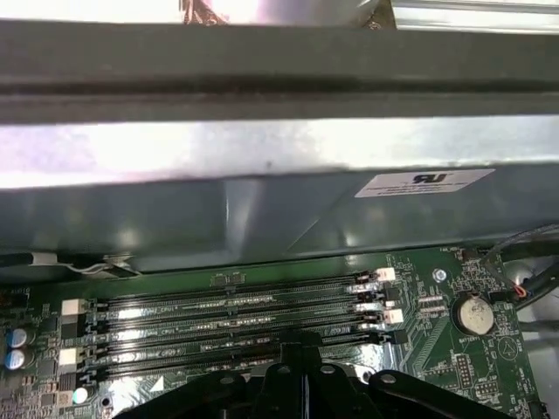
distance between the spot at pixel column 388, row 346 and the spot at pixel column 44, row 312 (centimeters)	17.4
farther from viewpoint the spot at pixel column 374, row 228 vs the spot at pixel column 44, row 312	spot at pixel column 44, row 312
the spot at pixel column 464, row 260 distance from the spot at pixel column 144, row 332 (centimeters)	18.1
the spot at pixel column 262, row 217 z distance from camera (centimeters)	10.3
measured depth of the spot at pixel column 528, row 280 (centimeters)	21.8
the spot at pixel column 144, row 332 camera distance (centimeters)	16.7
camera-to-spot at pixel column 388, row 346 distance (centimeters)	18.4
